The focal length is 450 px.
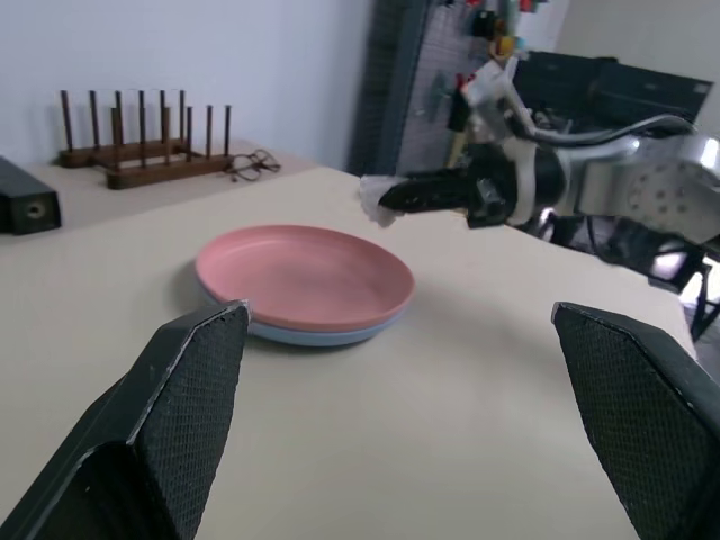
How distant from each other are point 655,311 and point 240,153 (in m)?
0.678

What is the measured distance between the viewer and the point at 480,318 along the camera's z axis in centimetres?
42.5

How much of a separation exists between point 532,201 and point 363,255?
0.594 feet

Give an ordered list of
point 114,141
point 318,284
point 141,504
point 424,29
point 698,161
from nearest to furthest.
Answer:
point 141,504 → point 698,161 → point 318,284 → point 114,141 → point 424,29

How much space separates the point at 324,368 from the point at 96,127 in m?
0.517

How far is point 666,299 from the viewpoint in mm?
559

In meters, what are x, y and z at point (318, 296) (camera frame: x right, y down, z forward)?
(-0.036, 0.020, 0.395)

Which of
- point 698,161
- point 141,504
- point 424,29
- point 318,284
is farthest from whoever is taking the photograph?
point 424,29

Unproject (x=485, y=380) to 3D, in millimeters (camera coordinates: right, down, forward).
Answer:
(97, 83, 341)

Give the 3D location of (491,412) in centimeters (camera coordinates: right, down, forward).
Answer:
(9.2, 9.7, 30.9)

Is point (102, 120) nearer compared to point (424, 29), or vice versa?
point (102, 120)

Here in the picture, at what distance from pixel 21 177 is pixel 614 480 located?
0.550m

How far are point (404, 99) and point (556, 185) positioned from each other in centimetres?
86.6

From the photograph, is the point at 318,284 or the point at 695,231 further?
the point at 318,284

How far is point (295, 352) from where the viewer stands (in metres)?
0.330

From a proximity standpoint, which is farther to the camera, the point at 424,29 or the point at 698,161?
the point at 424,29

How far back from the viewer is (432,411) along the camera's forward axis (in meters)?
0.301

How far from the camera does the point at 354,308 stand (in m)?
0.387

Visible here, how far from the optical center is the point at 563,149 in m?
0.339

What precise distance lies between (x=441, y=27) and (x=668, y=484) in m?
1.269

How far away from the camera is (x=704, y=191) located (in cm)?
30.6

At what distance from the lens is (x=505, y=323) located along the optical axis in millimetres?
424

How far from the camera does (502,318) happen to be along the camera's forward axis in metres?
0.432
